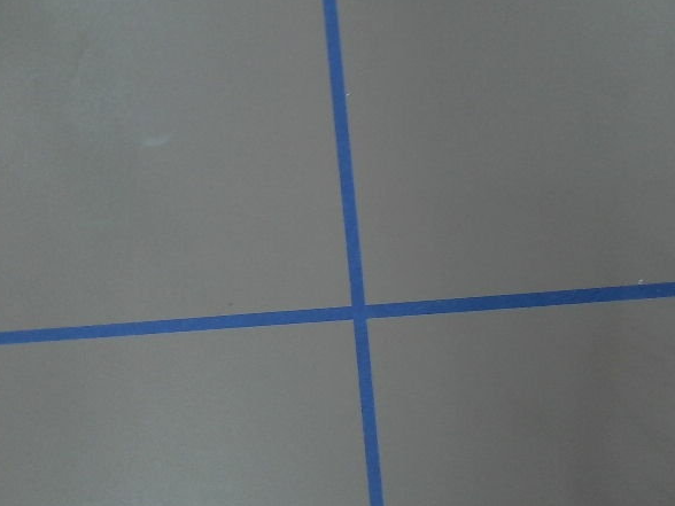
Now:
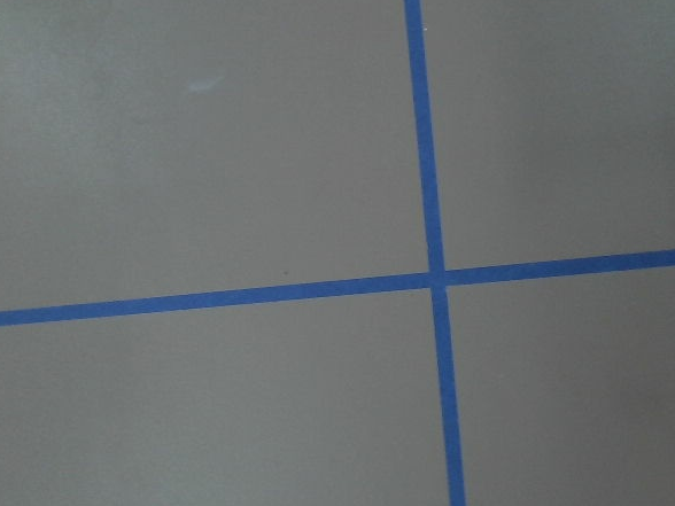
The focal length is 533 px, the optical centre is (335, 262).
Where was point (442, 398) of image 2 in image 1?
[362, 414]
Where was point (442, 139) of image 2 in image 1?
[363, 191]
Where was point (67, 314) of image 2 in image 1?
[45, 337]
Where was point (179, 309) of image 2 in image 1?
[140, 334]
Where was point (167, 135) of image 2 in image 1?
[127, 184]
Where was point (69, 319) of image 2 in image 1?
[47, 341]
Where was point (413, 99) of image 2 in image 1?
[339, 155]
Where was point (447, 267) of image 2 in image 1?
[367, 302]
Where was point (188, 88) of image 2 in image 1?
[145, 143]
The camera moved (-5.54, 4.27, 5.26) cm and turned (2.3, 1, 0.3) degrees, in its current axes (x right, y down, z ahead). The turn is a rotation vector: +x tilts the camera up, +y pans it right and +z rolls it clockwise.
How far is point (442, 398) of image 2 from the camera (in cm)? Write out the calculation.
In image 1: (362, 414)
Lens distortion: small
Corrected for the turn = (362, 414) rotated by (-2.3, -1, -0.3) degrees = (354, 437)
Disparity in x = 354 - 442 = -88 px
Pixels from centre = 354 - 335 = 19 px
Depth = (focal length * move right - pixels from centre * move ahead) / disparity = (533 * (-5.54) - 19 * 5.26) / (-88) = (-2952.82 - 99.94) / (-88) = -3052.76 / (-88) = 34.7 cm
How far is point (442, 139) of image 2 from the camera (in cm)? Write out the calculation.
In image 1: (363, 191)
Lens distortion: small
Corrected for the turn = (363, 191) rotated by (-2.3, -1, -0.3) degrees = (353, 213)
Disparity in x = 353 - 442 = -89 px
Pixels from centre = 353 - 335 = 18 px
Depth = (focal length * move right - pixels from centre * move ahead) / disparity = (533 * (-5.54) - 18 * 5.26) / (-89) = (-2952.82 - 94.68) / (-89) = -3047.5 / (-89) = 34.2 cm
